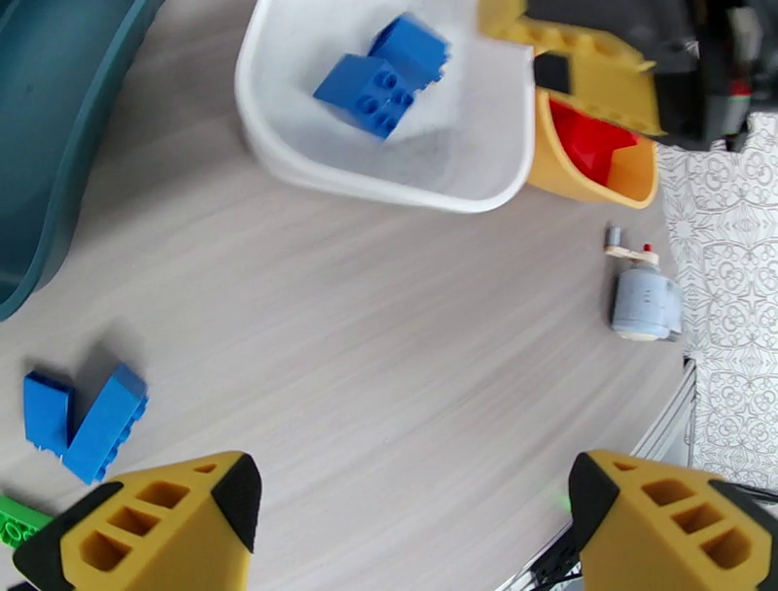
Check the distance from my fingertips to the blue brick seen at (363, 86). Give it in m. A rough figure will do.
0.18m.
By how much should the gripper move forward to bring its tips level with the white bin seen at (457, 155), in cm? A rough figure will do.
21cm.
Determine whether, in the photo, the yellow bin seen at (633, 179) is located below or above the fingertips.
Above.
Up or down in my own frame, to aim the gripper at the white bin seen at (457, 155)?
Up.
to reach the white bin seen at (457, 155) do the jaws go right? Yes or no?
Yes.
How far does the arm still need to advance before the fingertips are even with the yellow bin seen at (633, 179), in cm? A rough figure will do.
25cm.
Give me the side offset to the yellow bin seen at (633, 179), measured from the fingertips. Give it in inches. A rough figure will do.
Right by 8in.
